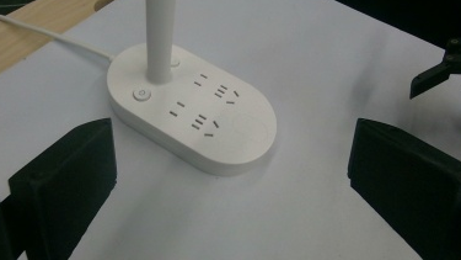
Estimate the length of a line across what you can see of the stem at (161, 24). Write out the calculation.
Real span: about 2.1 cm
Endpoints: (146, 24), (173, 24)
Apparent span = 173 - 146 = 27 px
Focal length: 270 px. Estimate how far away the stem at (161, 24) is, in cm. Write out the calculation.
Depth = focal length * real span / apparent span = 270 * 2.1 / 27 = 21.0 cm
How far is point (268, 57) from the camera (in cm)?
35.3
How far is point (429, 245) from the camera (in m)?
0.066
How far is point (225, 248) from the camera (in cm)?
22.2
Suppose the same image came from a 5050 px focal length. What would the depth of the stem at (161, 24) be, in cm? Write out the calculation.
Depth = focal length * real span / apparent span = 5050 * 2.1 / 27 = 392.8 cm
